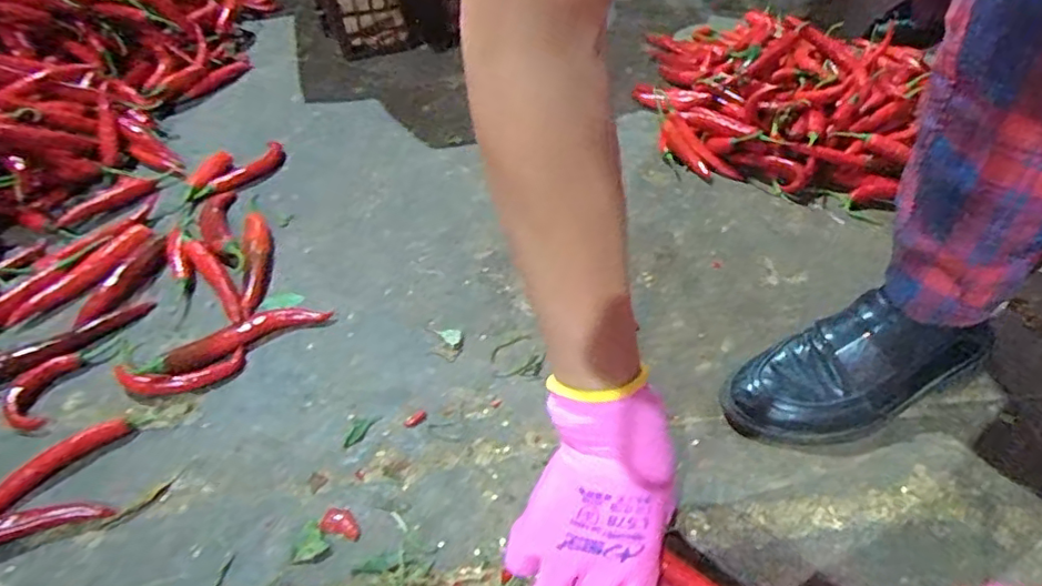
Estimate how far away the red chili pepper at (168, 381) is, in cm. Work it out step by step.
Opposite edges: (117, 382), (246, 363)
Physical span ≈ 10.9 cm
Apparent span = sqrt((246 - 117)^2 + (382 - 363)^2) = 130 px
Focal length ≈ 650 px
Depth = focal length * physical span / apparent span = 650 * 10.9 / 130 = 54.5 cm
